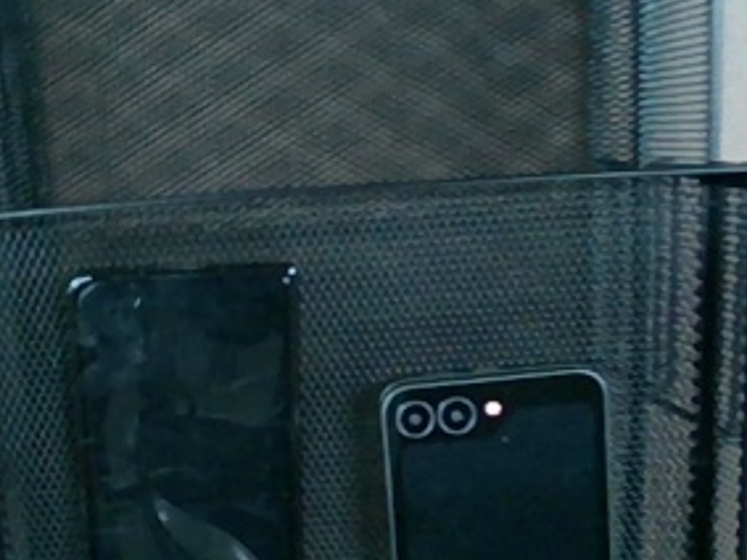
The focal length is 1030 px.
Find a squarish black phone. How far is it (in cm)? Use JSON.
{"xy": [500, 495], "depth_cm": 33.1}
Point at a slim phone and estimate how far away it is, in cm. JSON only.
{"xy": [183, 524], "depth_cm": 33.9}
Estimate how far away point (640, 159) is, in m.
0.384
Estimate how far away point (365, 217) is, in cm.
32.3
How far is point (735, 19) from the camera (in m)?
0.435
